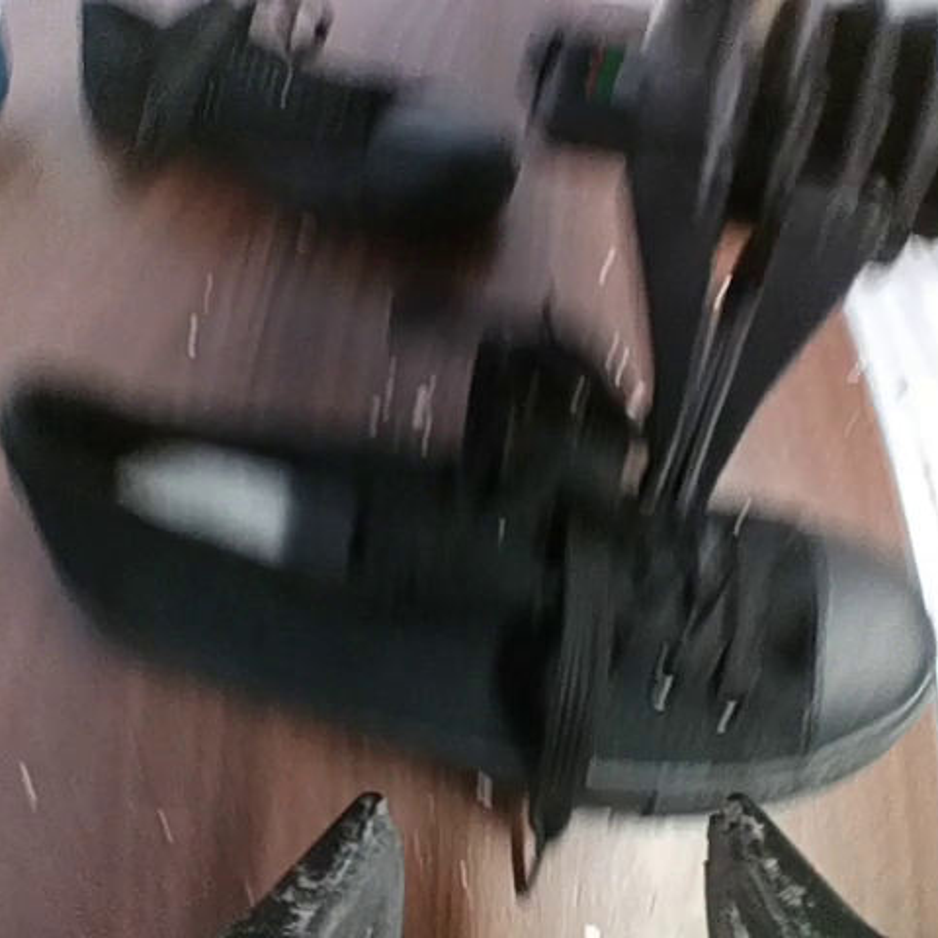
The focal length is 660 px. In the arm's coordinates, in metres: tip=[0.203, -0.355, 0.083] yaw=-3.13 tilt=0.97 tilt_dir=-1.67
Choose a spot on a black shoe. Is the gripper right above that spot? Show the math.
Black shoe: at (348, 147)
Spot straight below the gripper: (507, 835)
Offset right in the image ≈ -0.075 m
Offset up in the image ≈ 0.223 m
Image right, in the arm's axes = (cos(yaw), sin(yaw)) = (cos(-3.13), sin(-3.13)) = (-1.000, -0.012)
Image up, in the arm's axes = (-sin(yaw), cos(yaw)) = (0.012, -1.000)
Move = offset right * image right + offset up * image up = -0.075 * (-1.000, -0.012) + 0.223 * (0.012, -1.000) = (0.078, -0.222) m
Goal = tip + move = (0.203, -0.355) + (0.078, -0.222) = (0.281, -0.577) m
Distance to move = sqrt(0.078^2 + (-0.222)^2) = 0.235 m
Lined up (within 0.02 m)? 0.235 >= 0.02, so no
